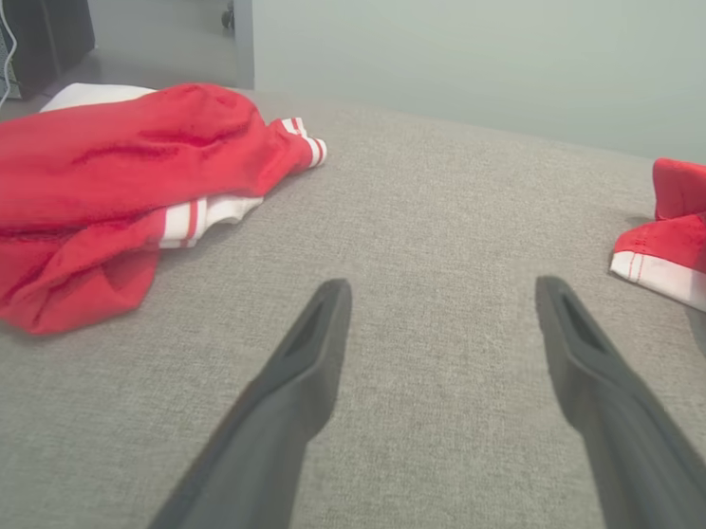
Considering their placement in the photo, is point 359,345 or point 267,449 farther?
point 359,345

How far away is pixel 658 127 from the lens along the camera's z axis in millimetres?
673

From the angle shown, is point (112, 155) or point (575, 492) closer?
point (575, 492)

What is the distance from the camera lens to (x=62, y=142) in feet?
0.799

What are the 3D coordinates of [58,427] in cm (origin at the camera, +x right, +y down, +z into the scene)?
(-10.8, 6.0, 19.9)

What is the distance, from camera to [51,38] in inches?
51.65

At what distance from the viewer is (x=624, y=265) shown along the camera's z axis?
0.854 ft

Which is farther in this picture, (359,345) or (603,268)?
(603,268)

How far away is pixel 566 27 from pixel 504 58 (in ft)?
0.329

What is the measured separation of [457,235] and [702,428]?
0.163m

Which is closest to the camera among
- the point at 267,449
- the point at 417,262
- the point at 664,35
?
the point at 267,449

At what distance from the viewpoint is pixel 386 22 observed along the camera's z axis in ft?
2.205

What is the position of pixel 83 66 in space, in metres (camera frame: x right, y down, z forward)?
(-0.803, -0.596, 1.505)

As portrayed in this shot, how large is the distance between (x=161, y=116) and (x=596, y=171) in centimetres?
33.9

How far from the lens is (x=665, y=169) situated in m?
0.274

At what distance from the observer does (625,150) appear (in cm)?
70.8

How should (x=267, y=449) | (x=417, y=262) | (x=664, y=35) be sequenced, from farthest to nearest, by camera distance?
(x=664, y=35), (x=417, y=262), (x=267, y=449)

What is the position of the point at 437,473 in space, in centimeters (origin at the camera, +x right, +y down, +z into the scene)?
(3.3, 8.1, 18.4)

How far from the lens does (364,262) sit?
26.3 cm

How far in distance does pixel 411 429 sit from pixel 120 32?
1986 millimetres

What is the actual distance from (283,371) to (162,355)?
0.153 meters

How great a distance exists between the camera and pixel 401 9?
2.148 ft

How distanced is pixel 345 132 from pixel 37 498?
12.14 inches
